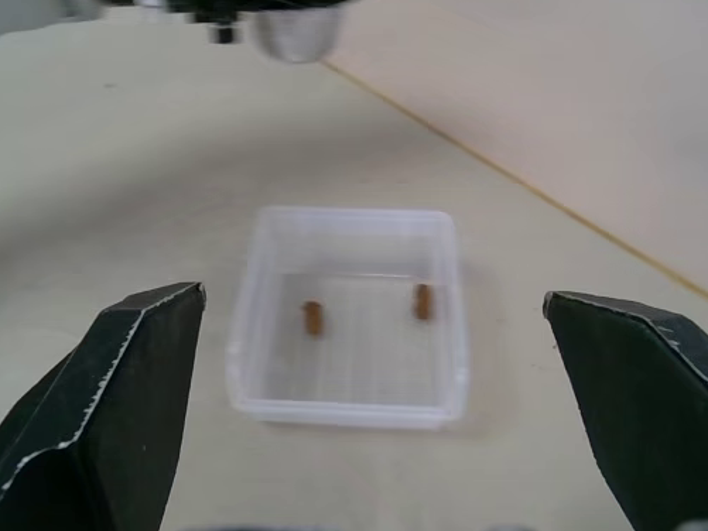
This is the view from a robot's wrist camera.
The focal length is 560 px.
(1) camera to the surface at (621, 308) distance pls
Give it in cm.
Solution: 8.4 centimeters
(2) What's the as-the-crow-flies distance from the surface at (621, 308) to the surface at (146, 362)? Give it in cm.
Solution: 6.8 centimeters
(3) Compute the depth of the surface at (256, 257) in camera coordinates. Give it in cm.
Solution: 30.2 centimeters
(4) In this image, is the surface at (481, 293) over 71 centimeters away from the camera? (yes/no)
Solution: no
